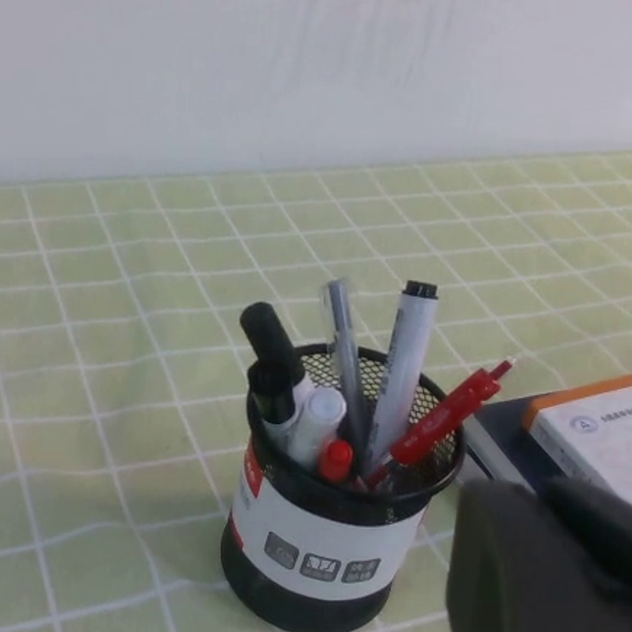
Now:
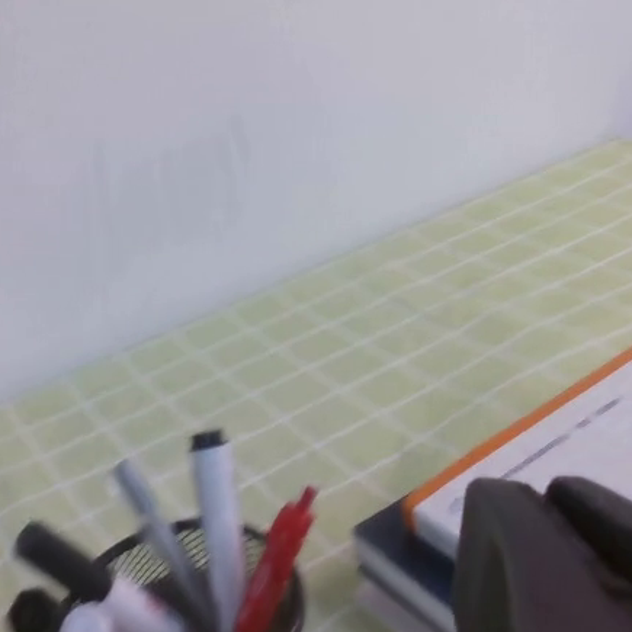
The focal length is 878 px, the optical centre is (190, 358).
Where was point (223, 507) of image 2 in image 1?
[415, 353]
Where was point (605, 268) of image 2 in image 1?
out of view
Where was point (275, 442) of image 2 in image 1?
[395, 308]
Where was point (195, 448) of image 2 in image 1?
[413, 293]
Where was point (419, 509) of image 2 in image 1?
[543, 412]
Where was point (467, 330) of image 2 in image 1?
[591, 274]
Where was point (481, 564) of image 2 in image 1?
on the gripper
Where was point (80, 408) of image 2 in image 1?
[219, 210]
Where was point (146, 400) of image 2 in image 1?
[282, 225]
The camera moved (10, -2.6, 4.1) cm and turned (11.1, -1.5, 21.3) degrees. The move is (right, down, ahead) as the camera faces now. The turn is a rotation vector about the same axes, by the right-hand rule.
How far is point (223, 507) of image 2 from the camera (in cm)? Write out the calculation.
Same point in image 1: (415, 353)
Lens distortion: small
Corrected for the turn = (415, 353) rotated by (-11.1, 1.5, -21.3) degrees = (455, 434)
Parallax in x = 455 - 223 = 232 px
Pixels from centre = 455 - 190 = 265 px
Depth = (focal length * move right - pixels from centre * move ahead) / parallax = (878 * 10 - 265 * 4.1) / 232 = (8780 - 1086.5) / 232 = 7693.5 / 232 = 33.2 cm
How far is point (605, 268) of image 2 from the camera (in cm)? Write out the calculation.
Same point in image 1: out of view, so can't triangulate
Estimated depth ≈ 65.4 cm
